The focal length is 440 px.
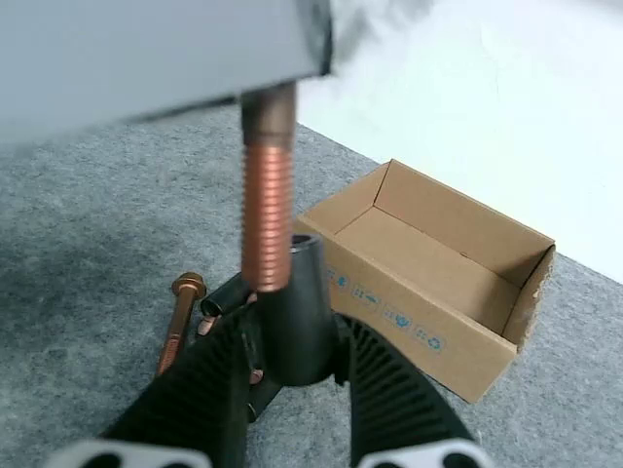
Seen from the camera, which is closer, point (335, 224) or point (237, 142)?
point (335, 224)

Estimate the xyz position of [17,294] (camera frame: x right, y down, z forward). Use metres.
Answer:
(-0.171, 0.034, 0.246)

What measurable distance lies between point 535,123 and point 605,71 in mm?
66

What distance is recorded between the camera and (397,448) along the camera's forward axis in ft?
0.259

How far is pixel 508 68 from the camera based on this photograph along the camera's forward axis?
402mm

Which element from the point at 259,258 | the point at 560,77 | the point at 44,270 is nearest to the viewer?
the point at 259,258

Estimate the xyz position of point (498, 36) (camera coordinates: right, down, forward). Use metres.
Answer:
(0.158, -0.177, 0.395)

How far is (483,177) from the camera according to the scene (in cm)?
45.3

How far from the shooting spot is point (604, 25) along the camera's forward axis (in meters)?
0.353

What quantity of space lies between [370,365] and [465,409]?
18.8cm

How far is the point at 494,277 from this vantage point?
0.367m

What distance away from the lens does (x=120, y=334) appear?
0.795 ft

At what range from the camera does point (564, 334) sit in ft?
1.108

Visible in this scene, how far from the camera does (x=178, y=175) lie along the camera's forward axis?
0.381m

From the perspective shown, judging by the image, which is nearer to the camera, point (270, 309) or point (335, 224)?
point (270, 309)

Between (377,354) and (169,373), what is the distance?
0.047 metres

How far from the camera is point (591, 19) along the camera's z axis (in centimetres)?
35.6

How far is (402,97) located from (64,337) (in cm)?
37.5

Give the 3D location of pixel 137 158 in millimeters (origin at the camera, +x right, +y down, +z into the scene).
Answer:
(-163, -67, 387)

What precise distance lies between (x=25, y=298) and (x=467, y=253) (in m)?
0.317

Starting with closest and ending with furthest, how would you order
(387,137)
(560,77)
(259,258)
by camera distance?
(259,258)
(560,77)
(387,137)

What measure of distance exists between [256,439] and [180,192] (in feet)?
0.712

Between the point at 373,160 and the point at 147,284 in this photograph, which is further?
the point at 373,160
